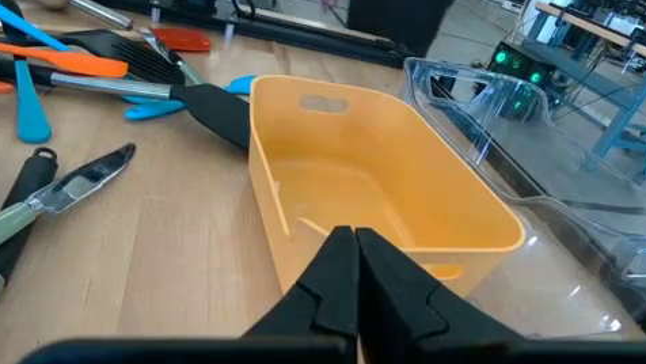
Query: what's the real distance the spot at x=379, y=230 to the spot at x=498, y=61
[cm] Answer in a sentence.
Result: The 3D distance between the spot at x=379, y=230 and the spot at x=498, y=61 comes to 360.8 centimeters.
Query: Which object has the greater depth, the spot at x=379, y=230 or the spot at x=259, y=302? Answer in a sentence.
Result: Checking the spot at x=379, y=230 against the spot at x=259, y=302, the farther from the camera turns out to be the spot at x=379, y=230.
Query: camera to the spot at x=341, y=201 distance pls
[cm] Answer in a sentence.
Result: From the viewpoint of this photo, the spot at x=341, y=201 is 37.5 centimeters away.
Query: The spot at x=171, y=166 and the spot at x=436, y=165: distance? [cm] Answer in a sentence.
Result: Measured in 3D, the distance from the spot at x=171, y=166 to the spot at x=436, y=165 is 20.9 centimeters.
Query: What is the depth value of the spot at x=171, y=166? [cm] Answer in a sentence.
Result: Relative to the camera, the spot at x=171, y=166 sits at a depth of 35.0 centimeters.
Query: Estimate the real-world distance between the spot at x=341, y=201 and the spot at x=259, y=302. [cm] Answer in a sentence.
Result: The distance from the spot at x=341, y=201 to the spot at x=259, y=302 is 13.3 centimeters.
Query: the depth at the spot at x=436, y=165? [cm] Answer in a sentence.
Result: The range from the camera to the spot at x=436, y=165 is 34.6 centimeters.
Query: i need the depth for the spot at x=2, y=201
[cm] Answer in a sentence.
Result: In this image, the depth of the spot at x=2, y=201 is roughly 27.1 centimeters.
